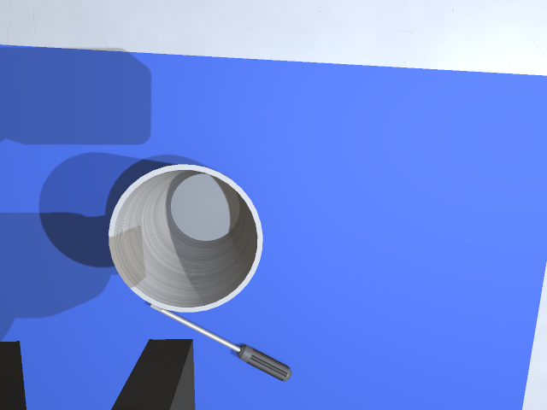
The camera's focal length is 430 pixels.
Check whether the distance from the camera to the surface at <459, 96> is below 70 cm.
yep
Check whether the distance from the camera to the surface at <341, 174> is below 50 cm.
yep
Check whether the distance from the camera to the screwdriver @ <243, 351> is below 20 cm.
nope
